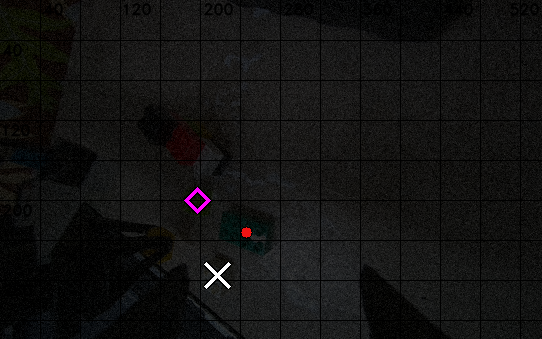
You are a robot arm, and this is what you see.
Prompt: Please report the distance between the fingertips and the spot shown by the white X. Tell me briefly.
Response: Around 16.3 cm, I'd say.

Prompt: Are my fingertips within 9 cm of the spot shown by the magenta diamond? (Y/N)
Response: N

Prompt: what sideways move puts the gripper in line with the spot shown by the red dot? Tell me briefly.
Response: 2.7 cm to the left or so.

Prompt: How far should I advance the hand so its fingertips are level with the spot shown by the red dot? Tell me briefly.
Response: Approximately 9.9 cm.

